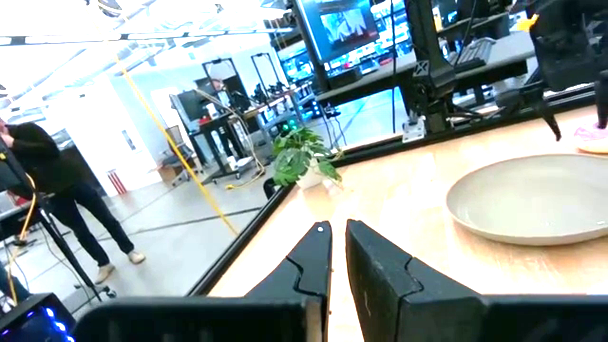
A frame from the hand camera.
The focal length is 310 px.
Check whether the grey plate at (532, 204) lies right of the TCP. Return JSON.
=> {"estimate": true}
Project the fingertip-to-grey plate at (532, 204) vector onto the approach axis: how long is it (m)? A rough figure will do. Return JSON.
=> {"estimate_m": 0.26}
